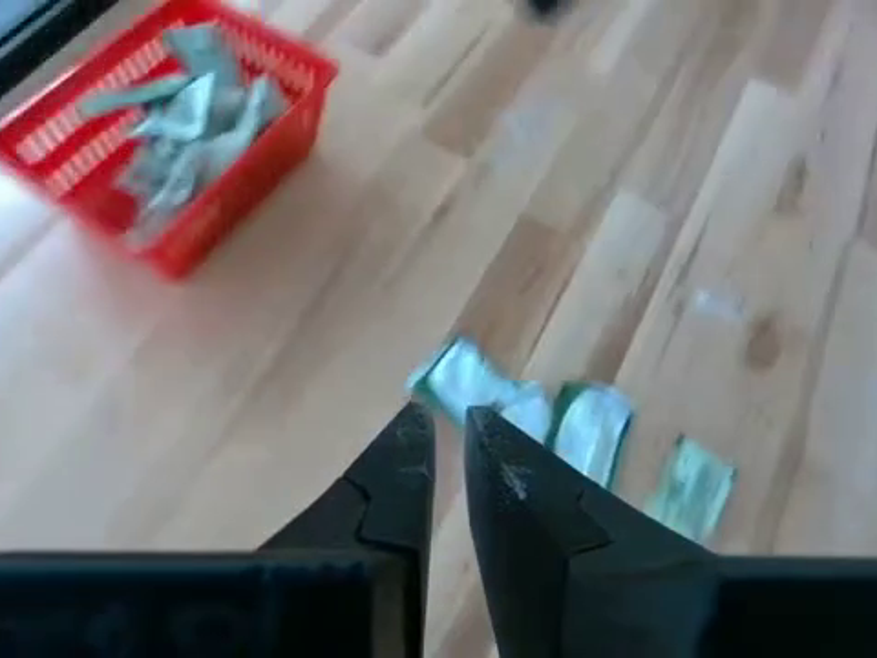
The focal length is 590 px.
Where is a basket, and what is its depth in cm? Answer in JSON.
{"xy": [64, 152], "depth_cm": 31.7}
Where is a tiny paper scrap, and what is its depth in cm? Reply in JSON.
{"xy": [686, 503], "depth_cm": 28.4}
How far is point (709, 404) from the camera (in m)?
0.306
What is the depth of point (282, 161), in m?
0.335
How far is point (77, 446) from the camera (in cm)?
28.1
